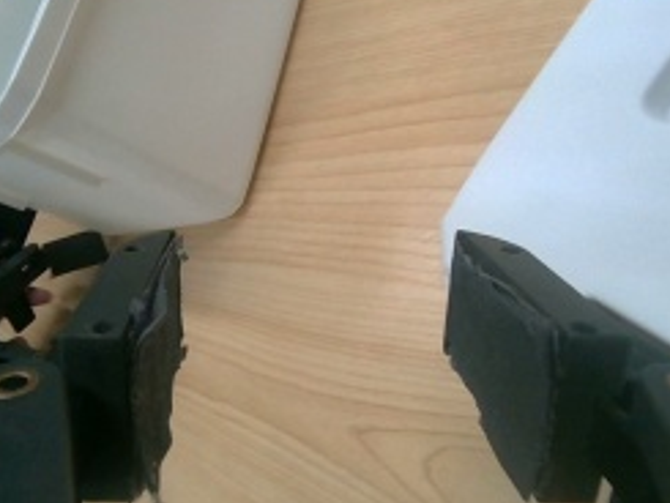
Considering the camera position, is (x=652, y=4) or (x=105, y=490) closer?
(x=105, y=490)

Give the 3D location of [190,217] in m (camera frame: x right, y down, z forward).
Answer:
(-0.077, -0.018, 0.307)

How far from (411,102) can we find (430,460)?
0.14 metres

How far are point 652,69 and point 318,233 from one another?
0.454ft

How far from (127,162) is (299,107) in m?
0.09

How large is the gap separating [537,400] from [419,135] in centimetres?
17.4

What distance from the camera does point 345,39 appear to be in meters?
0.29

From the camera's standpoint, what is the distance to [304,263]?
0.844ft

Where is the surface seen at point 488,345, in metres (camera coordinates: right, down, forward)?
(0.022, 0.014, 0.091)

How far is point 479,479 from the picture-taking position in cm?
17.6

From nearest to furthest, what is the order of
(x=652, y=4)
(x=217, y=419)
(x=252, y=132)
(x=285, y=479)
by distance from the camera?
(x=652, y=4) → (x=285, y=479) → (x=217, y=419) → (x=252, y=132)

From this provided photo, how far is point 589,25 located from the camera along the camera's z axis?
171mm

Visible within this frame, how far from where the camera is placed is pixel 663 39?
6.17 inches

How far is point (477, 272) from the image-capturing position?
0.09 meters

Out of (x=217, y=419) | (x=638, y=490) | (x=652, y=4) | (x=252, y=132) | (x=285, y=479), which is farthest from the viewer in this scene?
(x=252, y=132)

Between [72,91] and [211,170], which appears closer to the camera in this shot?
[72,91]

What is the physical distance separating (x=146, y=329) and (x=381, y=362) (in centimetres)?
14.5

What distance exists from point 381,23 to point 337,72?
0.03 metres

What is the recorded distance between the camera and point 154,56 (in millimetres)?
254

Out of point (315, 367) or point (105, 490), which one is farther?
point (315, 367)

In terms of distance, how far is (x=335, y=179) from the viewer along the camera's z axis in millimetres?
264

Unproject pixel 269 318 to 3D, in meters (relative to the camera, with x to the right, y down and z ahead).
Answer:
(-0.029, 0.029, 0.260)

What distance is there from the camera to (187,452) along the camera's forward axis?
0.27 meters
